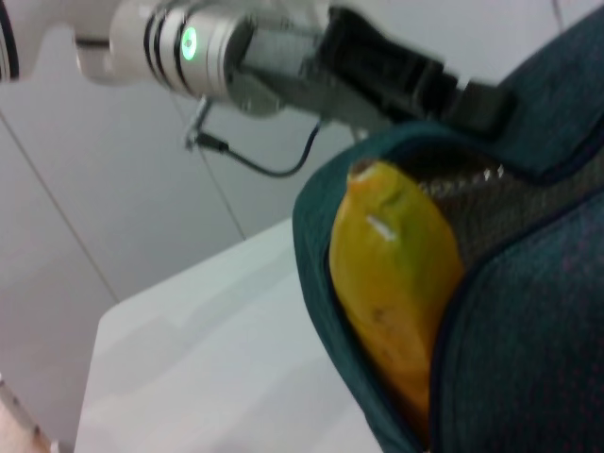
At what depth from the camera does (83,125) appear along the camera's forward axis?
4.328 ft

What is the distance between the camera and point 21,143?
1309 mm

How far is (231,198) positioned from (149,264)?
0.893 feet

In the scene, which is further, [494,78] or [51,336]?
[51,336]

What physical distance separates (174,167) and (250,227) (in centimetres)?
24.7

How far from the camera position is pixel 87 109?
1.307m

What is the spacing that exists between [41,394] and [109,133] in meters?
0.752

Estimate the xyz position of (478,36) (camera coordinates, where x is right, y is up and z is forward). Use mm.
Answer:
(197, 222, 667)

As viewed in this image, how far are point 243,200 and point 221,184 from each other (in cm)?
7.1

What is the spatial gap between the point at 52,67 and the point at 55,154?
0.638ft

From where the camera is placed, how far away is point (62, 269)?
4.693 ft

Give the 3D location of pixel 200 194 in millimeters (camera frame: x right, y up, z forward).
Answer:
(-270, 83, 1427)

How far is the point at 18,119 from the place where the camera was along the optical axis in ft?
4.225

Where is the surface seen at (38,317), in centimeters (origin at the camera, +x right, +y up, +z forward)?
(-68.6, -22.8, 146.6)

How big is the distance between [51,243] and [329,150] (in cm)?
71.9

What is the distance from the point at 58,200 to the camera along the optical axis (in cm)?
136.9

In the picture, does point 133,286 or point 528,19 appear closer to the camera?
point 528,19

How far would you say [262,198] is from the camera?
146.1 centimetres

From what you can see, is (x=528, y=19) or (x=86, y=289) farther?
(x=86, y=289)

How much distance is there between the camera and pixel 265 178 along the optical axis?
1443 millimetres

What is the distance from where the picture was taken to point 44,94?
1280 millimetres
